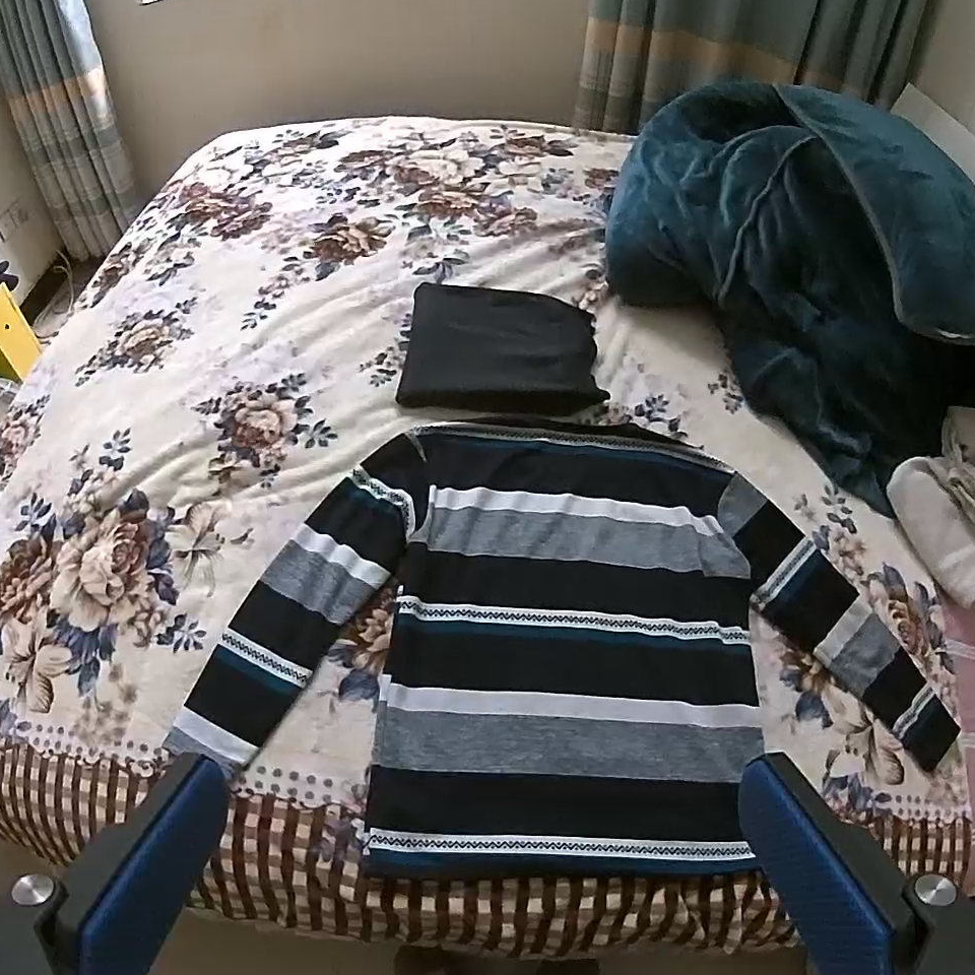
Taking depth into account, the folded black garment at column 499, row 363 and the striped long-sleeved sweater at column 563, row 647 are 45.8 centimetres apart.
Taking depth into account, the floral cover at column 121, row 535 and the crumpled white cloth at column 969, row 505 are 132.1 centimetres apart.
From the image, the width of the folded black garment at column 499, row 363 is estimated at 29.9 centimetres.
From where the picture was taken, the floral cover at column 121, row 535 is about 79.0 centimetres away.
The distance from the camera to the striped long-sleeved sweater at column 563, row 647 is 73.1 centimetres.
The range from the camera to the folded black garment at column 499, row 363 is 91.9 centimetres.
